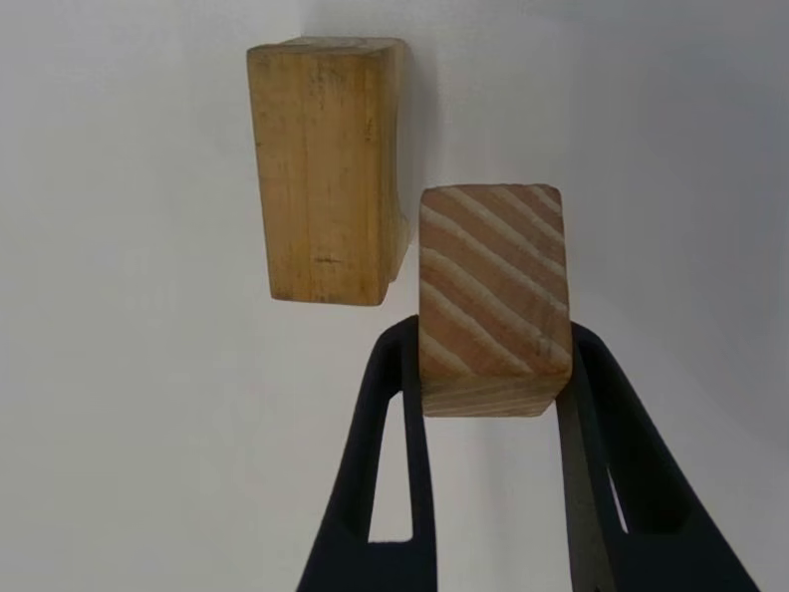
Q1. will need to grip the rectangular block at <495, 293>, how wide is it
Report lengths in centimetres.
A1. Looks like 2.5 cm.

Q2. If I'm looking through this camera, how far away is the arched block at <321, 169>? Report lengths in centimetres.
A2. That's 14.5 cm.

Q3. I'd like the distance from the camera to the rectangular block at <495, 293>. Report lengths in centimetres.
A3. The camera is 11.0 cm from the rectangular block at <495, 293>.

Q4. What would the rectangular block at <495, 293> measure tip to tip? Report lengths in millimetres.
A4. close to 42 mm

